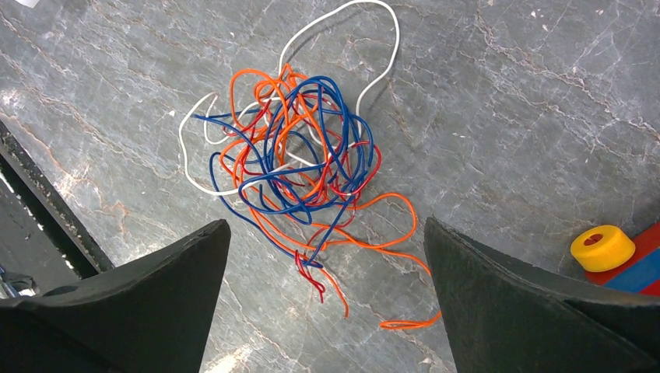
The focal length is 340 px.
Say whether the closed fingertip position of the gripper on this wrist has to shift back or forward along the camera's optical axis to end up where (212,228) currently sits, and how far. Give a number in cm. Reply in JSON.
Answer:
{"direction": "back", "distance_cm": 2.0}

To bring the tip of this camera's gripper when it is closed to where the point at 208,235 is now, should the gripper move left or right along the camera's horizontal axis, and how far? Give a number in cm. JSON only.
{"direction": "left", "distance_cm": 4.3}

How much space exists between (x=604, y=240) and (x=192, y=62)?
0.285m

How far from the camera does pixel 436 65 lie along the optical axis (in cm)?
21.3

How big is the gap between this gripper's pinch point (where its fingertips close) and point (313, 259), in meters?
0.095

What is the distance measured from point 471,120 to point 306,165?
11.1cm

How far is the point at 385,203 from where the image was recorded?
0.226 m

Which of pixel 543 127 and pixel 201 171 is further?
pixel 201 171

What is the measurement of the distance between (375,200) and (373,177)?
0.015 m

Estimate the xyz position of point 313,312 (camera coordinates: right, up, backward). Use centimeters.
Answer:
(-1.1, -9.1, -24.2)

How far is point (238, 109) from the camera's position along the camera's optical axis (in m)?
0.241

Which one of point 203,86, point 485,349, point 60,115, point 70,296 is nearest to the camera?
point 70,296

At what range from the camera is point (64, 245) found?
284 millimetres

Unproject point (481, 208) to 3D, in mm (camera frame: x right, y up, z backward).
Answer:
(98, -14, -214)

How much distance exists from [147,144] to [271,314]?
160 mm

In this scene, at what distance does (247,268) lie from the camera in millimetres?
249

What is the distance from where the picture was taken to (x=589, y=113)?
19.8 cm

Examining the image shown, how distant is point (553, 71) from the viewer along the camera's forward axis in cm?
20.0

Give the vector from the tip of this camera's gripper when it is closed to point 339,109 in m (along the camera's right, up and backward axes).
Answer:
(0.009, 0.068, -0.068)

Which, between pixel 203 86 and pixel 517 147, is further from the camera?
pixel 203 86

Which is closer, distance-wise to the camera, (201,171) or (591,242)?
(591,242)

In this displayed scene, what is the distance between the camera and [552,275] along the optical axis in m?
0.085

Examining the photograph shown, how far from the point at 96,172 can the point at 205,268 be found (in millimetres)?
211

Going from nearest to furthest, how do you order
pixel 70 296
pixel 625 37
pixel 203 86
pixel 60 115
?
pixel 70 296 < pixel 625 37 < pixel 203 86 < pixel 60 115

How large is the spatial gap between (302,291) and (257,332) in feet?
0.163

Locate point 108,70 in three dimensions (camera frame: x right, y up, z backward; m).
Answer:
(-0.172, 0.091, -0.260)

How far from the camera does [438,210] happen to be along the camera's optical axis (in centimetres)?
21.9
